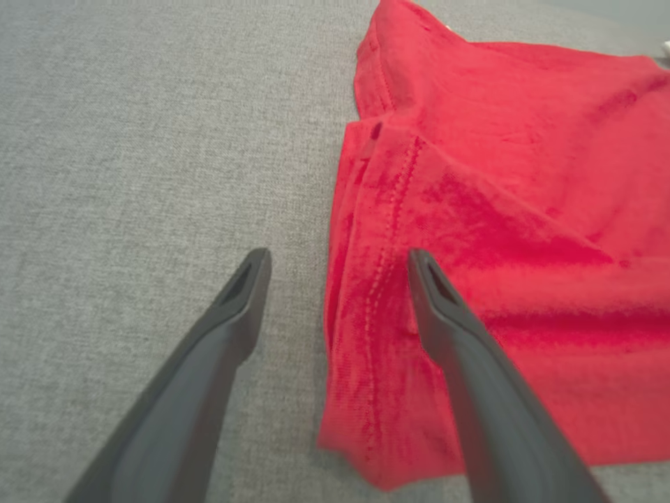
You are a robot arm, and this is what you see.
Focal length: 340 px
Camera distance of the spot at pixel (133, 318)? 4.2 inches
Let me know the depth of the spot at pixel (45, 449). 3.5 inches
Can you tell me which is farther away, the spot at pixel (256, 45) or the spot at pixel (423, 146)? the spot at pixel (256, 45)
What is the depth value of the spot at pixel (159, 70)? 6.6 inches
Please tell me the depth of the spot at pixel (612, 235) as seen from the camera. 5.6 inches
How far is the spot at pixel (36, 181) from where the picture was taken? 4.9 inches
